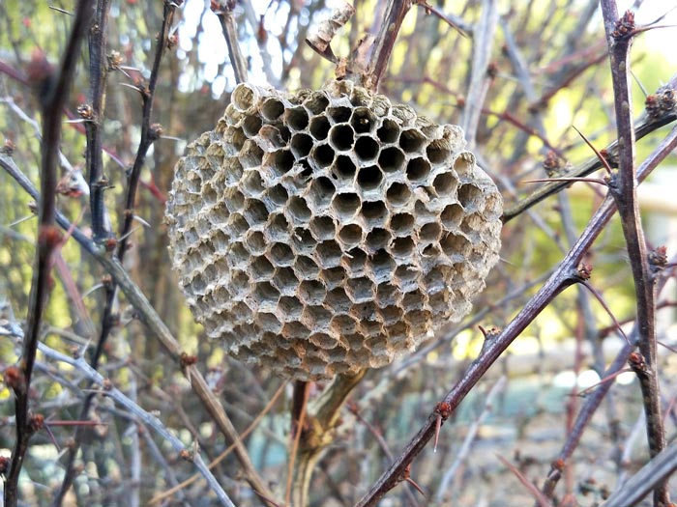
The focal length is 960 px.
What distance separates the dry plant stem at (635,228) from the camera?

The dry plant stem at (635,228) sits about 220 mm away.

